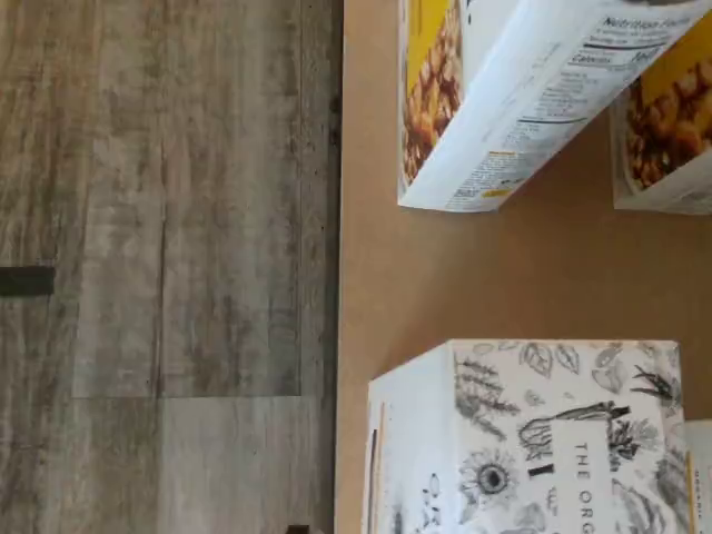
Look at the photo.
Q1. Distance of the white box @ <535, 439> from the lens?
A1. Roughly 0.172m

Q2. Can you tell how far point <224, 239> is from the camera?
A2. Roughly 0.435m

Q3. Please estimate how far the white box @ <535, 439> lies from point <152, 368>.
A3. Roughly 0.295m

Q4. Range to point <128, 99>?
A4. Roughly 0.447m

